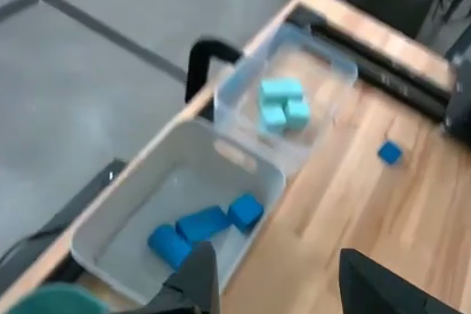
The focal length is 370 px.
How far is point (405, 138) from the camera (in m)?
0.594
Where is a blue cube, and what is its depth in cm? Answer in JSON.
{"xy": [246, 209], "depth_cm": 42.3}
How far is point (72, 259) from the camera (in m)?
0.366
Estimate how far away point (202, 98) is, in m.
0.519
